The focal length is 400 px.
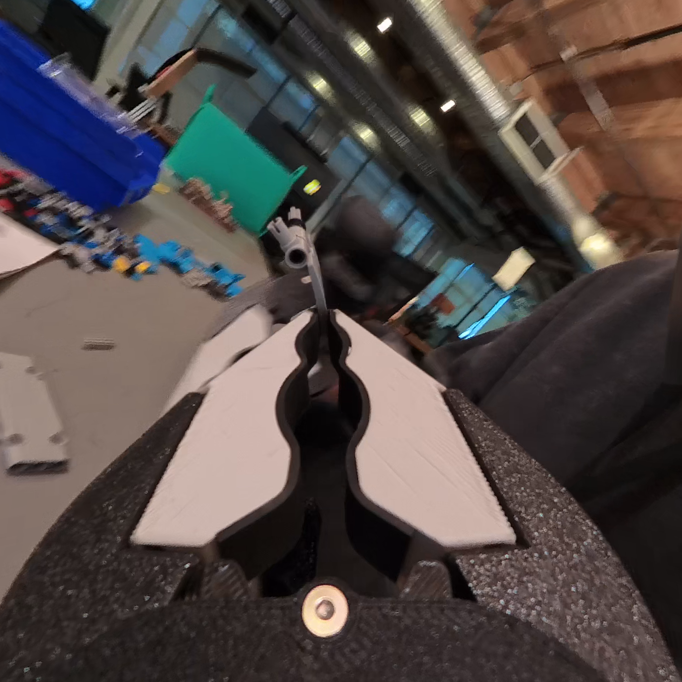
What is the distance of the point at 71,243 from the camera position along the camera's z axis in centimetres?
35.9

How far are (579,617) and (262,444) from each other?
5.7 cm

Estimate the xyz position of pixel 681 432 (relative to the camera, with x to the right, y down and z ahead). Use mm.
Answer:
(208, 57, 249)

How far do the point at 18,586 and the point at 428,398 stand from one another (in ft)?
0.264

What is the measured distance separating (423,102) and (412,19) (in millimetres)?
1706

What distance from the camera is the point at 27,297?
0.857ft

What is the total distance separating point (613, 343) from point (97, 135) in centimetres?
54.6

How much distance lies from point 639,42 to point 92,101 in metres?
3.846

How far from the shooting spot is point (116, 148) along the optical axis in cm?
45.5

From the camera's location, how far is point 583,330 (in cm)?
32.4

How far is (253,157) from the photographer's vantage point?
4.598 feet

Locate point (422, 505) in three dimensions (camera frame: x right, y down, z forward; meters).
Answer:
(0.014, 0.029, 0.069)

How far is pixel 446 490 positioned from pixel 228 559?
0.039 meters

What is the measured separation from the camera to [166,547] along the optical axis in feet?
0.201

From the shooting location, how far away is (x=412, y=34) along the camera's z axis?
349.8 centimetres

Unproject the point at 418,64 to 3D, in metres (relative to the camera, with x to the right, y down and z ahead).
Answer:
(0.850, -3.051, 4.565)

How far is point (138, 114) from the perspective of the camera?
1.543 metres

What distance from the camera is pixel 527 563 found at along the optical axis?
0.199ft
